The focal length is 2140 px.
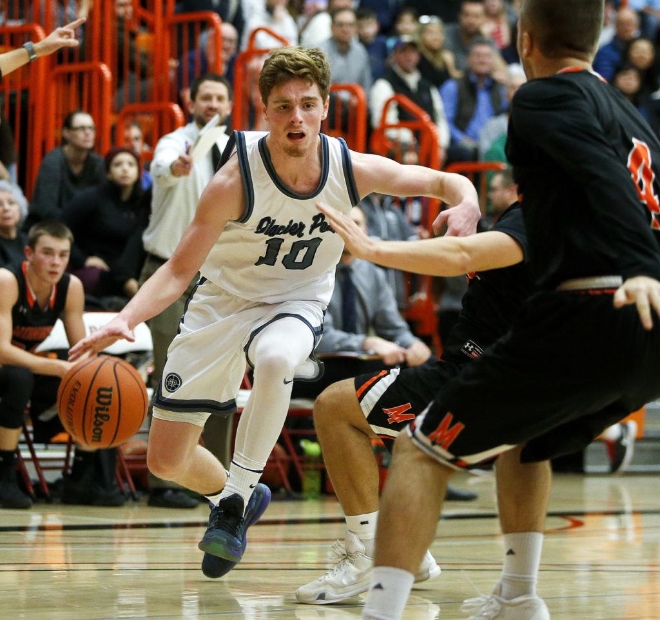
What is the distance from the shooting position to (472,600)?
789 centimetres

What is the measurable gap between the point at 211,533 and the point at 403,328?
882 cm

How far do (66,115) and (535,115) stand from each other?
48.0 ft

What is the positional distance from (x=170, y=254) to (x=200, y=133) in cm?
120

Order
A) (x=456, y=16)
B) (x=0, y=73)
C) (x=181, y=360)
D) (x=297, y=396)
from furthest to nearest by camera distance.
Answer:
(x=456, y=16)
(x=297, y=396)
(x=0, y=73)
(x=181, y=360)

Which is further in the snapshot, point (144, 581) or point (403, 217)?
point (403, 217)

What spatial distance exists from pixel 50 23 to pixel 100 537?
34.1 feet

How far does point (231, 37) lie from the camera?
70.8 ft

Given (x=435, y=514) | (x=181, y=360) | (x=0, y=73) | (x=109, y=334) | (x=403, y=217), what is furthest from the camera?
(x=403, y=217)

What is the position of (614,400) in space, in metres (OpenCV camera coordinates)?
(0.77, 0.25, 5.82)

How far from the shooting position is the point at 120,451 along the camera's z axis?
48.4 ft

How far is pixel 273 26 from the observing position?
79.0 feet

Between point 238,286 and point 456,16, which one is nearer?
point 238,286

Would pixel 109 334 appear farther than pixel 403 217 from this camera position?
No

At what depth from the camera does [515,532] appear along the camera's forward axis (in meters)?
6.87

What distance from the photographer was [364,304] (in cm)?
1662

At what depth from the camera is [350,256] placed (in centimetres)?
1639

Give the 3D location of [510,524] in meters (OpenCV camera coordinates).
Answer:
(0.58, 0.69, 6.89)

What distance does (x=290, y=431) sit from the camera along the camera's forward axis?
1567 centimetres

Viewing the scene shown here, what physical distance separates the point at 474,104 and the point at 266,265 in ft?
54.2

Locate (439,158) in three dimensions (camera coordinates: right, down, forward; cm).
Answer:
(110, -151, 2139)

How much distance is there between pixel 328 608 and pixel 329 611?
0.39ft

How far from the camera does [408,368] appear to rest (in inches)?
331
